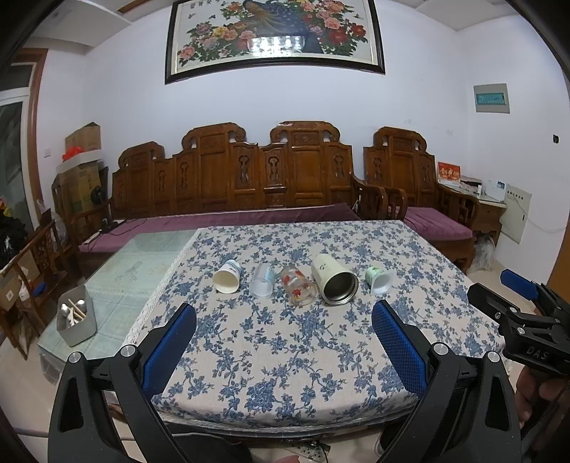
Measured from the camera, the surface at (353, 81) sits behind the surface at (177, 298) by eighty centimetres.
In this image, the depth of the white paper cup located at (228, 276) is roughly fifty-four centimetres.
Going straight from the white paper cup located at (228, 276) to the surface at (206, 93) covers one hundred fifty-seven centimetres.
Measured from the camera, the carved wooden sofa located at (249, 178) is one hundred fifty-six centimetres away.
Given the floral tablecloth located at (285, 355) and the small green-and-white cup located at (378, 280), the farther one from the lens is the small green-and-white cup.
